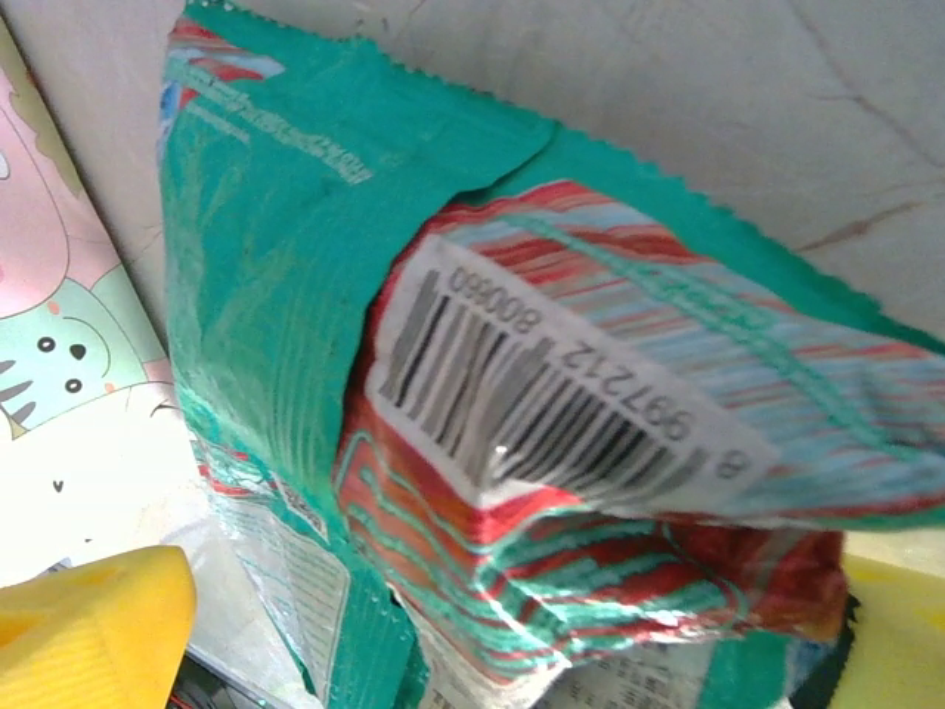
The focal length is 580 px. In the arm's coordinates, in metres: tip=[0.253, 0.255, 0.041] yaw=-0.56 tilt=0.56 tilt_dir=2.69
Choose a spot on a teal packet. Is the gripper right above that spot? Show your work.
Teal packet: pixel (290, 282)
Where the gripper would land: (474, 575)
Error right in the image ≈ -0.018 m
Error up in the image ≈ 0.051 m
Image right, in the arm's axes = (cos(yaw), sin(yaw)) = (cos(-0.56), sin(-0.56)) = (0.847, -0.531)
Image up, in the arm's axes = (-sin(yaw), cos(yaw)) = (0.531, 0.847)
Move = error right · image right + error up · image up = -0.018 · (0.847, -0.531) + 0.051 · (0.531, 0.847) = (0.012, 0.053) m
Target = tip + move = (0.253, 0.255) + (0.012, 0.053) = (0.265, 0.308) m
Distance to move = √(0.012² + 0.053²) = 0.054 m
Lined up (within 0.02 m)? 0.054 ≥ 0.02, so no
